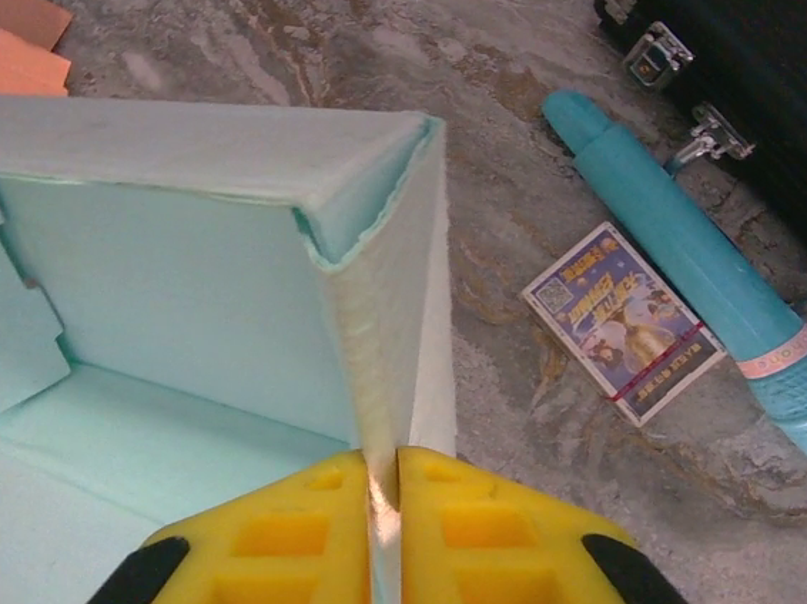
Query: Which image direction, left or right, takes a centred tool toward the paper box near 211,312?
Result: left
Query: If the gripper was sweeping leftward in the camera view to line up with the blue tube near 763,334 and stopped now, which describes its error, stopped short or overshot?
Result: overshot
